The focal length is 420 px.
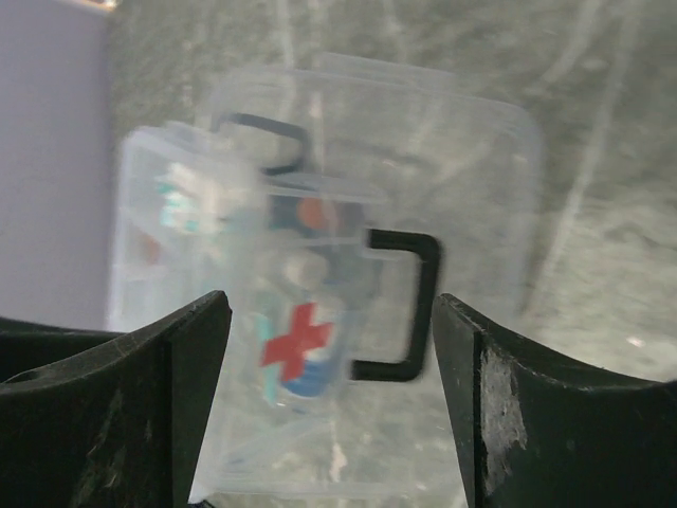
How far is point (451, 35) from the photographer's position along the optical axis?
25.7 centimetres

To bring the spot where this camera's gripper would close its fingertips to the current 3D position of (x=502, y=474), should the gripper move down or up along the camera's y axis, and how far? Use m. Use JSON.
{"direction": "down", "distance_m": 0.029}

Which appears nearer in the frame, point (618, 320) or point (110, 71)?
point (618, 320)

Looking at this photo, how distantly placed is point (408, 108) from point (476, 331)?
0.695 feet

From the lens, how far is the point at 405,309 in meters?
0.29

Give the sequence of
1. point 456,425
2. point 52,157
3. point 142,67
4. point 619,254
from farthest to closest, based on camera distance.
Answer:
point 52,157 > point 142,67 > point 619,254 > point 456,425

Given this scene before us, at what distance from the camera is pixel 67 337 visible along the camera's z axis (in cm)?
19.6

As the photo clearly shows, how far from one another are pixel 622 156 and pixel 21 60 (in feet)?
2.62

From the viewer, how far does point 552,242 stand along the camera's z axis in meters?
0.22

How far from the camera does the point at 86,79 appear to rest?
687 millimetres

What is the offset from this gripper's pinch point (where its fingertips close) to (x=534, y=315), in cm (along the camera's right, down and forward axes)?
(10.7, 1.9, 7.9)

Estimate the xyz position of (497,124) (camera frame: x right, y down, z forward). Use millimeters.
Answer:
(87, -73, 239)

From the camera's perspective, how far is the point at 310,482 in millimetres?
365

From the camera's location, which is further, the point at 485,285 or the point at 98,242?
the point at 98,242

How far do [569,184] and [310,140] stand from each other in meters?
0.21

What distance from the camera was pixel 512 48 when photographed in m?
0.23

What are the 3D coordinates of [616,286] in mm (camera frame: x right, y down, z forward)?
(132, 17, 201)

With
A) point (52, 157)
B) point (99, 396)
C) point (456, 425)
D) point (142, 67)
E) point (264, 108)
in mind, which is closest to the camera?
point (99, 396)

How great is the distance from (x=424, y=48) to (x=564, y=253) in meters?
0.16

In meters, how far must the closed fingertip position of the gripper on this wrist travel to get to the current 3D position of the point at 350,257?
0.17

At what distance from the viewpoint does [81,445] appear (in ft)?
0.21

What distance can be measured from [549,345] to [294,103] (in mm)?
275

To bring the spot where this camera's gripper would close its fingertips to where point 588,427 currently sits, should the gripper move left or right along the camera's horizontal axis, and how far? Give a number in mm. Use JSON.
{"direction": "right", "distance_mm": 36}

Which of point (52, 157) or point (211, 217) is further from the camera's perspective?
point (52, 157)

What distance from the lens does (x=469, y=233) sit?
0.831 feet

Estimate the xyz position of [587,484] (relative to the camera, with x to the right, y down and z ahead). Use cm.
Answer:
(3.6, 3.5, 6.1)

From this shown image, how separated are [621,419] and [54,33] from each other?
869mm
